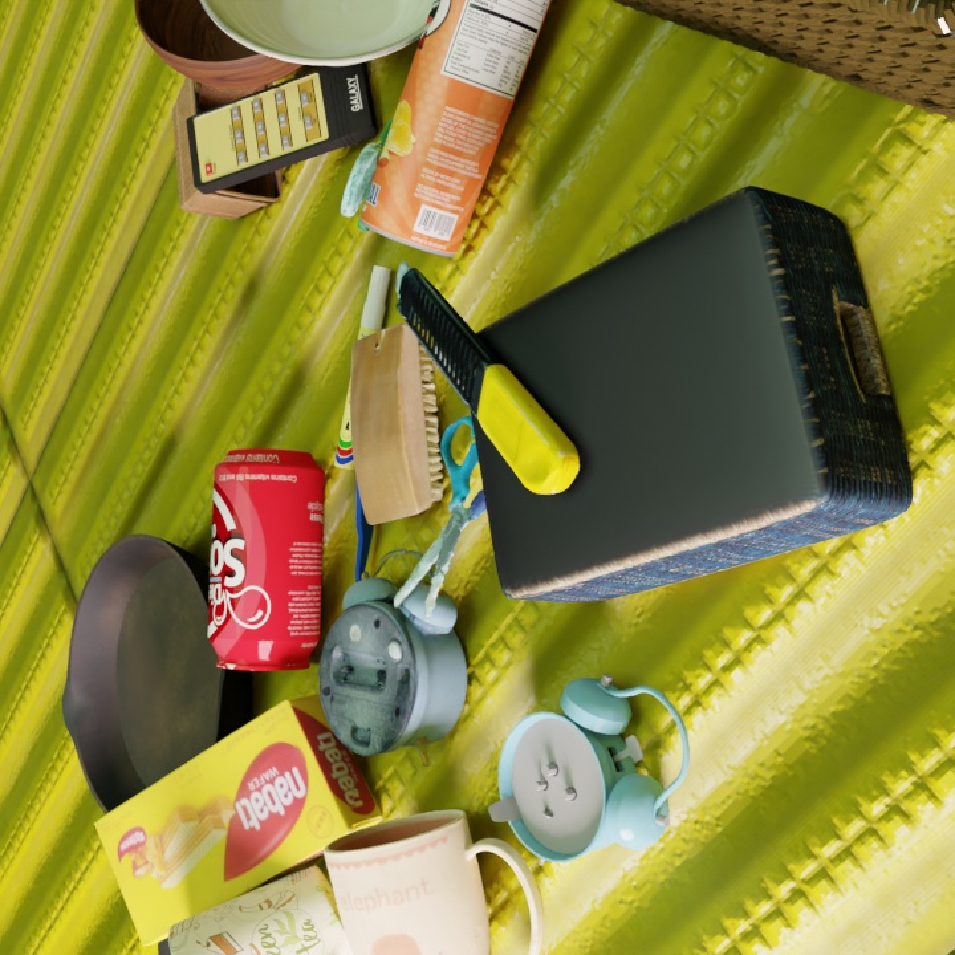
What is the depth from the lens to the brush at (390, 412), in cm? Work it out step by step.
Edges: (386, 327), (403, 518)
Physical size across the view ≈ 11.7 cm
Size in pixels = sqrt((403 - 386)^2 + (518 - 327)^2) = 192 px
Focal length ≈ 1220 px
Distance from the camera = focal length * physical size / size in pixels = 1220 * 11.7 / 192 = 74.3 cm
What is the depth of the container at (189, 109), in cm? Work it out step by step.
Edges: (177, 97), (277, 201)
Physical size across the view ≈ 10.8 cm
Size in pixels = sqrt((277 - 177)^2 + (201 - 97)^2) = 144 px
Distance from the camera = focal length * physical size / size in pixels = 1220 * 10.8 / 144 = 91.5 cm
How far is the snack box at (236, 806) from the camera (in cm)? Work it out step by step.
Edges: (124, 902), (354, 755)
Physical size across the view ≈ 18.0 cm
Size in pixels = sqrt((354 - 124)^2 + (902 - 755)^2) = 273 px
Distance from the camera = focal length * physical size / size in pixels = 1220 * 18.0 / 273 = 80.4 cm
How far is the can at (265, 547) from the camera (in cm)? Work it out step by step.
Edges: (269, 449), (262, 672)
Physical size across the view ≈ 14.9 cm
Size in pixels = sqrt((269 - 262)^2 + (672 - 449)^2) = 223 px
Distance from the camera = focal length * physical size / size in pixels = 1220 * 14.9 / 223 = 81.5 cm
